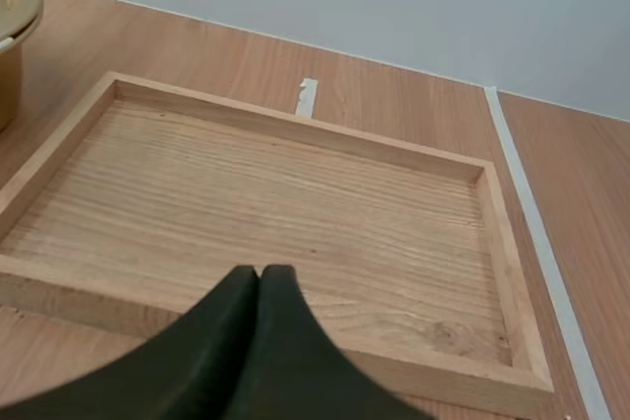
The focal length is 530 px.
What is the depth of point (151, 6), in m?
0.468
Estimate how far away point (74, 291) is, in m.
0.214
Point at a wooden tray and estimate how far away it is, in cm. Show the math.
Pixel: (163, 187)
Opposite edges: (10, 178), (528, 295)
Apparent size = √((528 - 10)² + (295 - 178)²) = 531 px
Real size ≈ 26.1 cm
Distance from the camera = focal length × real size / apparent size = 530 × 26.1 / 531 = 26.1 cm
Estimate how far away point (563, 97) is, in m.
0.485
